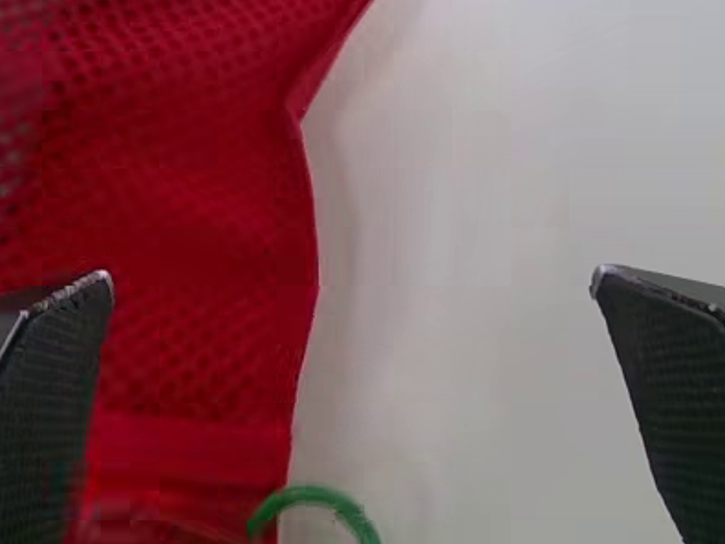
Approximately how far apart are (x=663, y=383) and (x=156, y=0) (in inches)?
4.91

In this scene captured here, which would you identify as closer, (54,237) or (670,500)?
(670,500)

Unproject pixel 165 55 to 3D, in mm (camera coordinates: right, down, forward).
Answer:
(-43, -47, 148)

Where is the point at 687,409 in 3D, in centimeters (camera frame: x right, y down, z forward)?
(3.7, 1.6, 8.6)

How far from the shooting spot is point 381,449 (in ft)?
0.478

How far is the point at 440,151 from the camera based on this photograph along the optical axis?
176mm

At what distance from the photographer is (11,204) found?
0.133 m

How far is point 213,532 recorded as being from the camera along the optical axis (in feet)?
0.395

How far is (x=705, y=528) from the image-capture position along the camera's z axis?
8.4cm

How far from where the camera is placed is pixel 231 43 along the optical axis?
0.505ft

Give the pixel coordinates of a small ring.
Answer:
[323, 522]

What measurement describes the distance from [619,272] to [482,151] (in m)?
0.081

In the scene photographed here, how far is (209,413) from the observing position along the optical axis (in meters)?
0.136

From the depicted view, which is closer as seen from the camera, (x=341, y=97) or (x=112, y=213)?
(x=112, y=213)

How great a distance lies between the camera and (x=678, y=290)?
90 millimetres

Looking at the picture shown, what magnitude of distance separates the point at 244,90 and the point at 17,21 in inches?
2.01

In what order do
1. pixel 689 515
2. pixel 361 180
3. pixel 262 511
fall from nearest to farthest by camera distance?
pixel 689 515 < pixel 262 511 < pixel 361 180

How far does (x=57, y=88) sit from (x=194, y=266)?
0.048m
